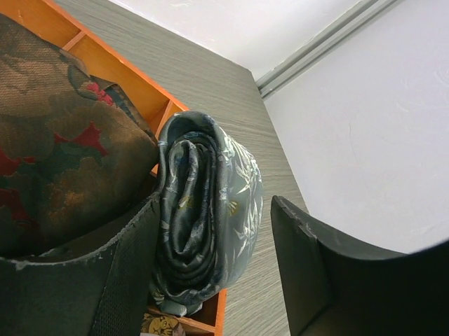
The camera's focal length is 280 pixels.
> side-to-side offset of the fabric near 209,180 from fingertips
left 0.5 centimetres
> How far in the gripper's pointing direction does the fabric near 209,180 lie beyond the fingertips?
0.6 centimetres
